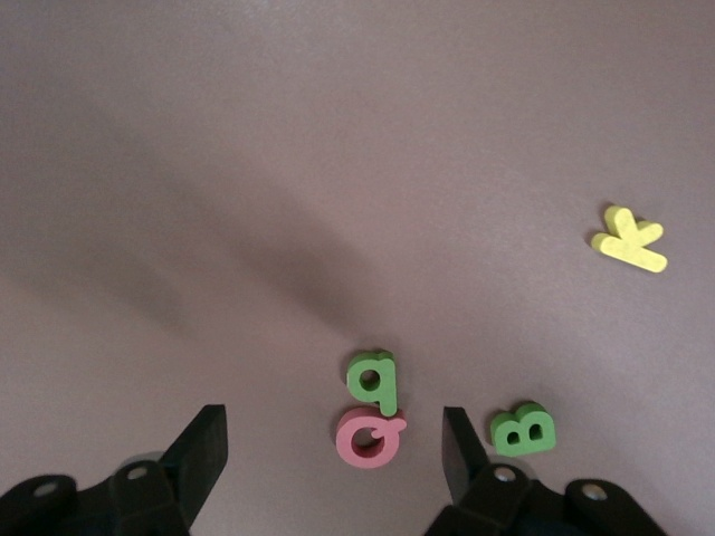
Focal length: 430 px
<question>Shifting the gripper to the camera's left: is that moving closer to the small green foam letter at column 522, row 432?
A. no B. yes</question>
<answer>A</answer>
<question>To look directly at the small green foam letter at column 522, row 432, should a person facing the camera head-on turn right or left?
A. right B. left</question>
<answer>B</answer>
